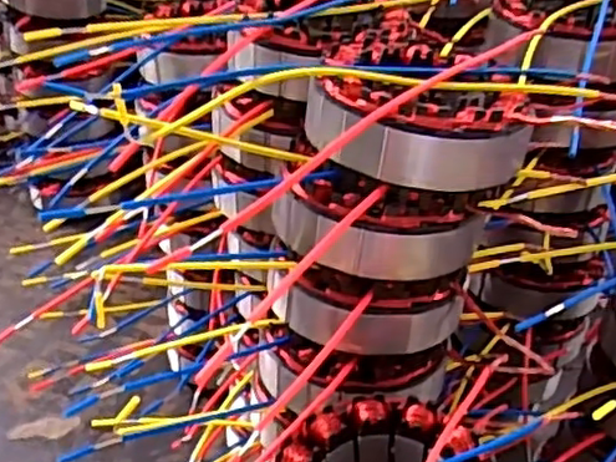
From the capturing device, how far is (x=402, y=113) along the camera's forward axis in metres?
0.27

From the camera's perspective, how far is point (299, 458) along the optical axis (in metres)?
0.29

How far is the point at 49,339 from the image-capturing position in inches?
24.22

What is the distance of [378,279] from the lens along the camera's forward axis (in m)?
0.30

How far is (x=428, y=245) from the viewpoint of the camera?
1.015 feet

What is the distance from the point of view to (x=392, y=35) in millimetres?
350

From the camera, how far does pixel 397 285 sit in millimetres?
309

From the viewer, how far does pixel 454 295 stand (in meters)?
0.33

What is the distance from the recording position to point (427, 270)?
30.9 cm
